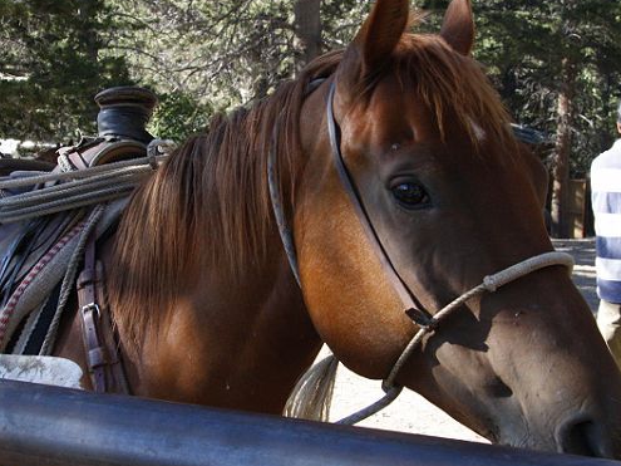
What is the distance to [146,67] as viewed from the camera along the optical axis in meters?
16.0

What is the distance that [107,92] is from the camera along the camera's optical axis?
2.80 m

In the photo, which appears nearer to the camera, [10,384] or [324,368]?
[10,384]

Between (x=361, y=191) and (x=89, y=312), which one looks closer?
(x=361, y=191)

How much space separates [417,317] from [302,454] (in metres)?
0.67

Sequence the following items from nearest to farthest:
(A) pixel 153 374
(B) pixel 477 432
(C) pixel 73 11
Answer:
(B) pixel 477 432 < (A) pixel 153 374 < (C) pixel 73 11

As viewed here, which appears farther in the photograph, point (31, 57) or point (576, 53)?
point (576, 53)

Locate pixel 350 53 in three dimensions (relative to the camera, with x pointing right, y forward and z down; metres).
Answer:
(0.09, 1.72, -0.38)

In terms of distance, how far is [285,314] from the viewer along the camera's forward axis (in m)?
1.83

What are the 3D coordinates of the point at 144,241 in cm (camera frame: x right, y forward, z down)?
(-43, 202, 2)

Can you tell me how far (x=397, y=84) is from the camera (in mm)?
1634

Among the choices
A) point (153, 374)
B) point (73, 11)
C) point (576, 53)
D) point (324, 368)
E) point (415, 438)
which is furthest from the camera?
point (576, 53)

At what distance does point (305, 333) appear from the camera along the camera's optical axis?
6.11 feet

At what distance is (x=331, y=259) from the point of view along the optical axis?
1.61m

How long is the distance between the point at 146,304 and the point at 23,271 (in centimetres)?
42

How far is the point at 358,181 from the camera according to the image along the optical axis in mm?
1607

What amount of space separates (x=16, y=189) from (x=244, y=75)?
10.4 metres

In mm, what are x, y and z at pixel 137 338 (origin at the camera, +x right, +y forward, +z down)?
(-429, 1952, 262)

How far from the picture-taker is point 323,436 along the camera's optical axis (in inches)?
34.1

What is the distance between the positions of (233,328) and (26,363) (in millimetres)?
495

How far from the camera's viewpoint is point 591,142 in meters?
20.5

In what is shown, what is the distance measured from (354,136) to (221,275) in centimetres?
49

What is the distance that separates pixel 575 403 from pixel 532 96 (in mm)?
20014
